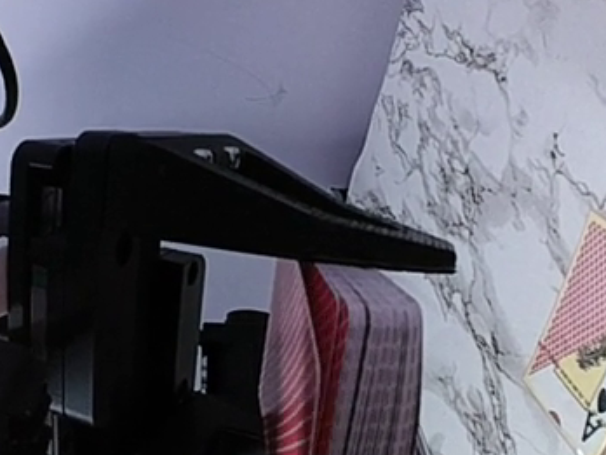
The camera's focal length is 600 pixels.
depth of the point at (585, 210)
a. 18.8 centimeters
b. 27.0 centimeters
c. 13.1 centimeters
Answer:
b
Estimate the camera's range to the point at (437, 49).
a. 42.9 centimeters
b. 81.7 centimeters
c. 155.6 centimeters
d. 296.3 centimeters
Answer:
a
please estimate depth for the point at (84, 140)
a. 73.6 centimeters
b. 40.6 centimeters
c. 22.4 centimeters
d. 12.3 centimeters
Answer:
d
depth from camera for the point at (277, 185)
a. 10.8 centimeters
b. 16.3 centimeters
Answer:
b
